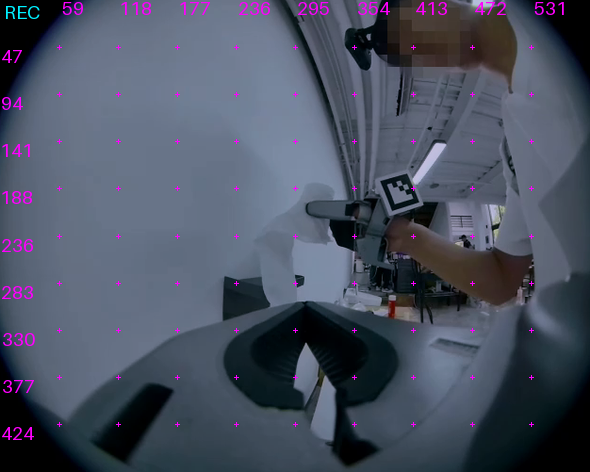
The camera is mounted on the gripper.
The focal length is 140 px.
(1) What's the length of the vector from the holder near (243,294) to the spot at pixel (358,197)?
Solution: They're about 143.3 inches apart.
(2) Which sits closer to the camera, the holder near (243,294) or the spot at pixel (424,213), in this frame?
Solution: That would be the holder near (243,294).
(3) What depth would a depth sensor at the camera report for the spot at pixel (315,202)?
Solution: Roughly 9.7 inches.
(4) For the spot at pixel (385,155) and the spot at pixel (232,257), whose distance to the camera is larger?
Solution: The spot at pixel (385,155), it's more distant.
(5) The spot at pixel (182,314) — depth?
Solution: 7.3 inches or so.
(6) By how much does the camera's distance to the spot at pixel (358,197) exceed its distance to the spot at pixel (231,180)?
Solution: About 118.6 inches.
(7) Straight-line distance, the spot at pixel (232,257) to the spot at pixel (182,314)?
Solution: Roughly 5.8 inches.
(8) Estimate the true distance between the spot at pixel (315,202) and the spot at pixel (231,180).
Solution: That's roughly 7.5 inches.
